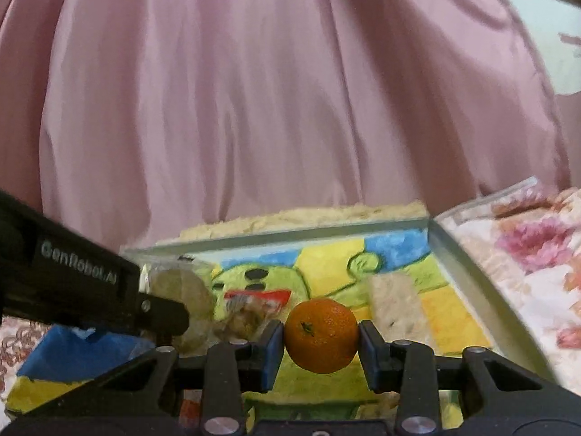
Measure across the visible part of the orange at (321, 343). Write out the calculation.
True size ~ 3.1 cm
Endpoints: (321, 297), (321, 374)
Size in the image = 374 - 297 = 77 px
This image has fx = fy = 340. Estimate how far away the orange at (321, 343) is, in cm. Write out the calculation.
Distance = focal length * true size / size in the image = 340 * 3.1 / 77 = 13.7 cm
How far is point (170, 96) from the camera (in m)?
0.500
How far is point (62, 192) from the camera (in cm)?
44.3
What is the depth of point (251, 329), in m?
0.240
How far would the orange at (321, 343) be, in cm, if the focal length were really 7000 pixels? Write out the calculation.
Distance = focal length * true size / size in the image = 7000 * 3.1 / 77 = 281.8 cm
